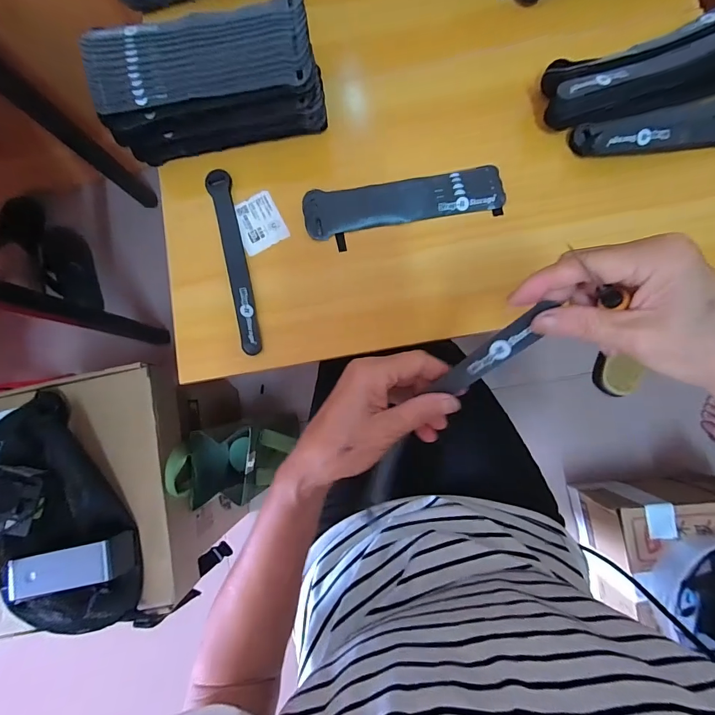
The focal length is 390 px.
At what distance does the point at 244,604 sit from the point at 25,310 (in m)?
0.526

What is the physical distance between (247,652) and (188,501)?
34.7 cm

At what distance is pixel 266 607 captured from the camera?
0.958 feet

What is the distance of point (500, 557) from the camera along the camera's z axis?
356mm

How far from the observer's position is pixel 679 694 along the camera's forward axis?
0.211 meters

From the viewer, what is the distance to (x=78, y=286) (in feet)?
3.137

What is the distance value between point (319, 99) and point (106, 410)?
492 millimetres

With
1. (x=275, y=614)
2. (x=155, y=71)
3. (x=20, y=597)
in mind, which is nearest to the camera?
(x=275, y=614)

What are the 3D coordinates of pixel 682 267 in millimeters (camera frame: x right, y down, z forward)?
(160, -45, 191)

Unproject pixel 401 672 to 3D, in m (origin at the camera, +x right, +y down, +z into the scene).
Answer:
(0.026, 0.186, 0.237)

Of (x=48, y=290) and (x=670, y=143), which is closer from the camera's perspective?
(x=670, y=143)

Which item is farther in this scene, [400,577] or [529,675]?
[400,577]

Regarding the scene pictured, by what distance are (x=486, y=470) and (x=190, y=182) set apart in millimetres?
492

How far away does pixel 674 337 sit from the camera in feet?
0.636

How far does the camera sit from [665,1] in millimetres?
419

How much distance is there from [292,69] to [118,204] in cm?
84.3

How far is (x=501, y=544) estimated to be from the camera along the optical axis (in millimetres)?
372

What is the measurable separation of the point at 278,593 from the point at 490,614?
15.5 cm

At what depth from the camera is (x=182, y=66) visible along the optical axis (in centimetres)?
33.8

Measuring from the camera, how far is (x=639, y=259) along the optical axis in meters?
0.198

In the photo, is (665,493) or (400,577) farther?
(665,493)

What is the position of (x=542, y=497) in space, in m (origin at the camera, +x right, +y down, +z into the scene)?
(0.221, 0.167, 0.473)

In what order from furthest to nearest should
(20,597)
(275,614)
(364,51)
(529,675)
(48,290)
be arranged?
1. (48,290)
2. (364,51)
3. (20,597)
4. (275,614)
5. (529,675)
